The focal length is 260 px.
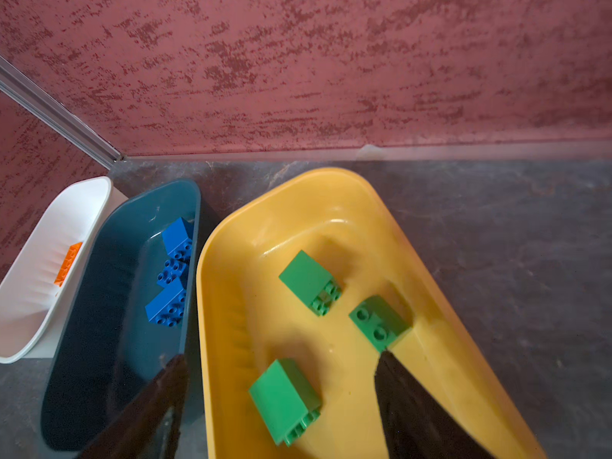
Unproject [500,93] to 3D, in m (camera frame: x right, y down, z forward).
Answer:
(0.162, -0.107, 0.233)

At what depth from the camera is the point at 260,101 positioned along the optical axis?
0.305 m

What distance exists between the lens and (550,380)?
180 mm

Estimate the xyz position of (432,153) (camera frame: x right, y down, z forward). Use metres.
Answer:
(0.128, -0.074, 0.281)

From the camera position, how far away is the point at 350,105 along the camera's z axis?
0.921 feet

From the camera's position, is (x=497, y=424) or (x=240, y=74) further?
(x=240, y=74)

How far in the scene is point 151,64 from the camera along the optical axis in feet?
0.979

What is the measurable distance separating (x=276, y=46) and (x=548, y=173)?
25.5 cm

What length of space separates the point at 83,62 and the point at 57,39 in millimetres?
32

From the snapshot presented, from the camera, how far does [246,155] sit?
390 millimetres

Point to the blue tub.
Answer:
(106, 318)

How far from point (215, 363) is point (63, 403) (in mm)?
180

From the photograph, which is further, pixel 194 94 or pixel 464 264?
pixel 194 94

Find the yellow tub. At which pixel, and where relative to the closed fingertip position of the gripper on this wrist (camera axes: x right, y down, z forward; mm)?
(233, 318), offset (-56, 28, 138)

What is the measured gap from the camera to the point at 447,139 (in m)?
0.289

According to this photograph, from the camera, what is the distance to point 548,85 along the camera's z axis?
0.220 metres

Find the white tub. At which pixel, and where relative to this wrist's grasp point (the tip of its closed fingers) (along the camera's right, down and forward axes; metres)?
(34, 286), offset (-0.411, 0.035, 0.263)

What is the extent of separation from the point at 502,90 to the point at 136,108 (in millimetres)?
470

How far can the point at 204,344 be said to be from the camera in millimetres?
188

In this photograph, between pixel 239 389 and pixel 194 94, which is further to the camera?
pixel 194 94
